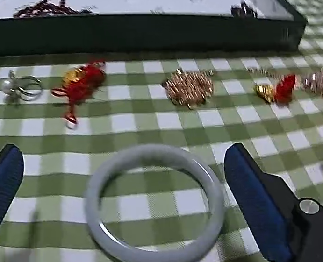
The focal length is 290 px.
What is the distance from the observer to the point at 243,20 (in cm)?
22.5

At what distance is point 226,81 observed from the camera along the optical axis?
21.9cm

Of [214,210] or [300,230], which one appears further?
[214,210]

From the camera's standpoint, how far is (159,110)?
191mm

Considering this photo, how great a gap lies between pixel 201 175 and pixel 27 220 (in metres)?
0.09

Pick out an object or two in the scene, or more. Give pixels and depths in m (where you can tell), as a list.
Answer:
- gold charm (80,85): 0.184 m
- pearl (22,87): 0.190 m
- pale jade-like bangle (155,208)
- dark beaded strand (50,6)
- shallow dark green box (125,39): 0.221 m

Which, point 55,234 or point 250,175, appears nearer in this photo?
point 250,175

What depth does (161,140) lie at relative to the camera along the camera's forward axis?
0.17m

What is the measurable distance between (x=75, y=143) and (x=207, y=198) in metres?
0.08

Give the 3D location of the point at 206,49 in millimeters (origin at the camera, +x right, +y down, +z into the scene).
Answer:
(40, -71, 244)

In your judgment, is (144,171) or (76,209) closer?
(76,209)

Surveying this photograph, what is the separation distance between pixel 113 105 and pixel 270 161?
0.11 m

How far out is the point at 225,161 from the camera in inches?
4.78

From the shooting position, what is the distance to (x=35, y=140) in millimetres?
162

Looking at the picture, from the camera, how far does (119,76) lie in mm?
210

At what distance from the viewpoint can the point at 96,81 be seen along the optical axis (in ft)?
0.65

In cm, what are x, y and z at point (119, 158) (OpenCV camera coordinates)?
(-2.2, 1.5, 15.5)

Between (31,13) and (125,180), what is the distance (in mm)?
205
